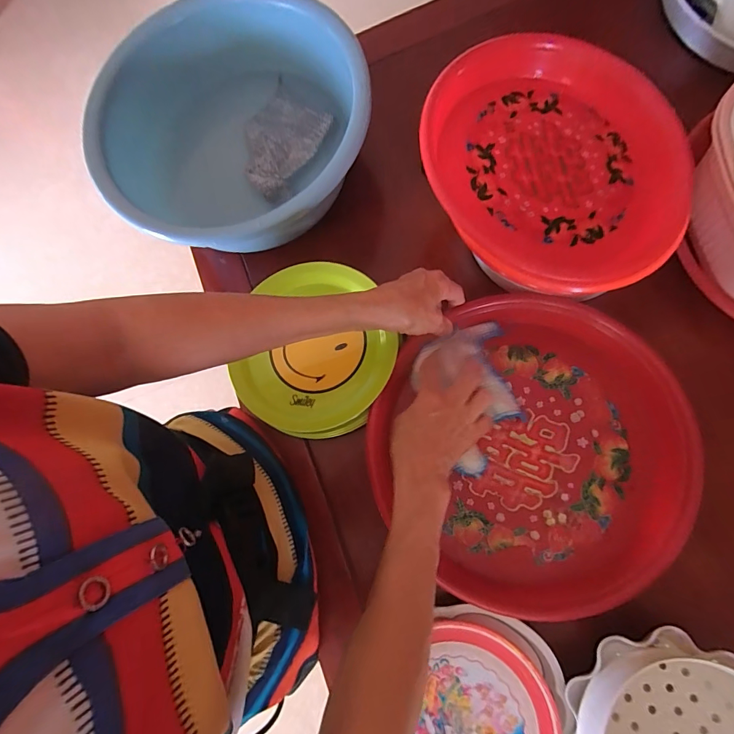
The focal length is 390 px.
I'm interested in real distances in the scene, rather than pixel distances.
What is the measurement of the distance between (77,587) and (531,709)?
0.389 m

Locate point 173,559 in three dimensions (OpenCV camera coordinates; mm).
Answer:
(-114, 114, 226)

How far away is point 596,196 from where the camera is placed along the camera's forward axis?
398 millimetres

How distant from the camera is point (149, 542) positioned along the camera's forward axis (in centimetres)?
21.8

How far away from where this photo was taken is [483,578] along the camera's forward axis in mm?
385

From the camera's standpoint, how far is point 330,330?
1.176 feet

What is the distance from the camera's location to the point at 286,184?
50.0 cm

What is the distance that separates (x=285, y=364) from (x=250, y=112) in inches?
14.42

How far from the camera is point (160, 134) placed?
552mm

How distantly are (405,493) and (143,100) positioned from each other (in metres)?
0.585

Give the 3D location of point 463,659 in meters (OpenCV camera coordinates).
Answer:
(0.091, 0.278, 0.356)

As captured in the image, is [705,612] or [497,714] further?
[705,612]

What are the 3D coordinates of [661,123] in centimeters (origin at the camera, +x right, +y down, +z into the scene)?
(29.2, -24.0, 39.9)

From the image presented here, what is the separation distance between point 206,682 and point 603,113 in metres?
0.593

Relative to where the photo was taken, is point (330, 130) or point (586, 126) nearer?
point (586, 126)

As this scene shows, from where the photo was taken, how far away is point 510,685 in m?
0.346

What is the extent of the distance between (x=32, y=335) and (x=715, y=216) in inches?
24.45

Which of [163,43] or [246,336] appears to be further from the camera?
[163,43]

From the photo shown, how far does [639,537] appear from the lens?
0.378 metres

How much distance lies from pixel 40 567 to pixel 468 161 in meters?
0.433

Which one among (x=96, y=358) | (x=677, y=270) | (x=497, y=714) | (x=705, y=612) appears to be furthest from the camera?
(x=677, y=270)

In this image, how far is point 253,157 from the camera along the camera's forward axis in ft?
1.702

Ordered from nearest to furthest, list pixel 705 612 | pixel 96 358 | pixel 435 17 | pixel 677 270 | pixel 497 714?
pixel 96 358, pixel 497 714, pixel 705 612, pixel 677 270, pixel 435 17
